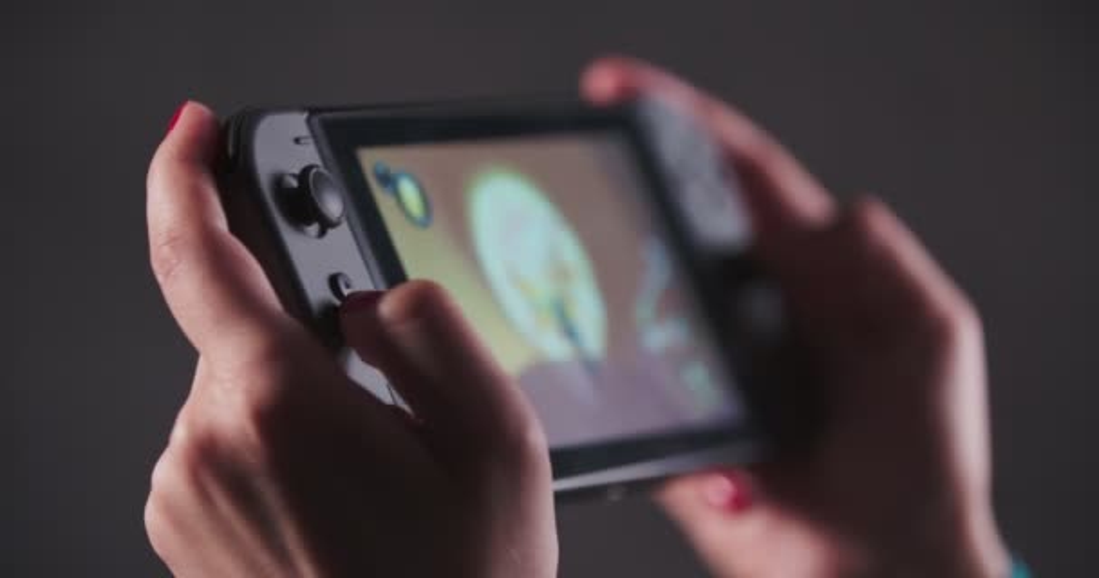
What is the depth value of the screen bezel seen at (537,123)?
roughly 70.0 centimetres

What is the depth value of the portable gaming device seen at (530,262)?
roughly 66.7 centimetres

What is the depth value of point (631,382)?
roughly 68.8 centimetres

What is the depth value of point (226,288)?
roughly 52.5 centimetres

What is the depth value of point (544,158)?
roughly 70.1 centimetres

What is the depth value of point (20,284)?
roughly 77.1 centimetres

